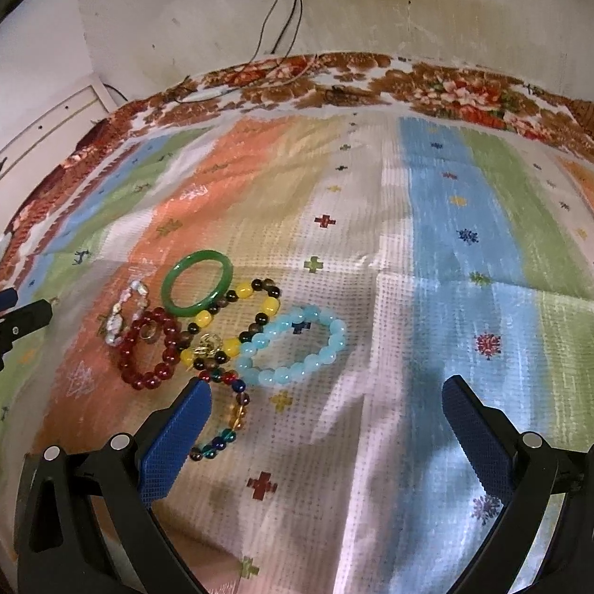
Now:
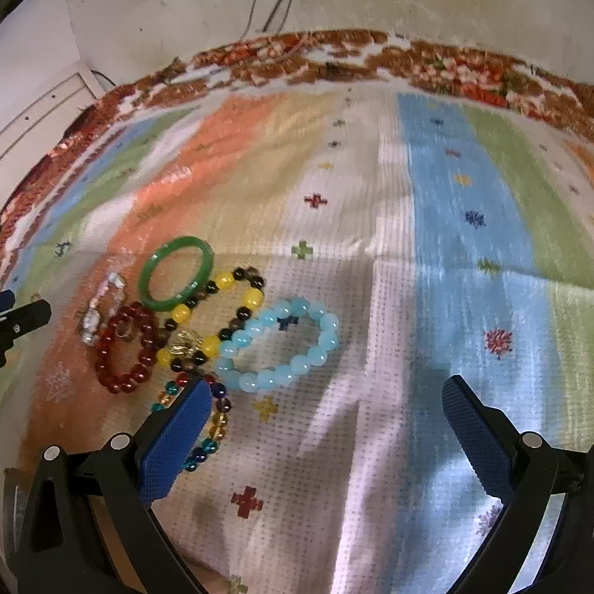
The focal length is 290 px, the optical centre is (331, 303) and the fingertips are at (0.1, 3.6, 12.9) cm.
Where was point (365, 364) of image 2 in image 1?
[369, 362]
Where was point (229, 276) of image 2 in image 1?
[247, 286]
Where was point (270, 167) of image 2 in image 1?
[283, 188]
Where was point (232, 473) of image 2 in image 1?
[249, 460]
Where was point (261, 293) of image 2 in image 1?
[277, 301]
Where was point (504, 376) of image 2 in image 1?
[494, 374]
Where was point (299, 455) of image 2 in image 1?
[310, 442]
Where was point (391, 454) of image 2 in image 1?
[392, 442]
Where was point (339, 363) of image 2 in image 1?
[346, 362]
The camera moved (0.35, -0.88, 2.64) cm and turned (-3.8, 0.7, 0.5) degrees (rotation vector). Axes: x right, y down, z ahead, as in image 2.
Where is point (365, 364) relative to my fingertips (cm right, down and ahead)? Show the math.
Same point in image 1: (369, 362)
Lens distortion: small
Without the rotation = (369, 362) rotated by (3.8, -0.7, -0.5) degrees = (365, 342)
Parallax in y = 342 - 364 = -22 px
Pixels from centre = 342 - 303 = 39 px
Depth = (focal length × move down - pixels from centre × move ahead) / parallax = (290 × (-0.88) - 39 × 2.64) / (-22) = (-255.2 - 102.96) / (-22) = -358.16 / (-22) = 16.3 cm
Right of the camera = (x - centre x) × depth / focal length = (365 - 331) × 16.3 / 290 = 1.9 cm
Down from the camera = (y - centre y) × depth / focal length = (364 - 303) × 16.3 / 290 = 3.4 cm
Offset = (right, down, depth) - fingertips = (1.9, 3.4, 16.3) - (0.1, 3.6, 12.9) = (1.8, -0.2, 3.4) cm
If I closed now, would that point be between the fingertips? no
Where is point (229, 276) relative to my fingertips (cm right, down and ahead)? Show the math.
Same point in image 1: (247, 286)
Lens distortion: too large to triangulate
Estimated depth ≈ 20.1 cm
Right of the camera ≈ -7.4 cm
Down from the camera ≈ -2.0 cm
Offset = (right, down, depth) - fingertips = (-7.4, -2.0, 20.1) - (0.1, 3.6, 12.9) = (-7.5, -5.6, 7.2) cm
If I closed now, would that point be between the fingertips? no
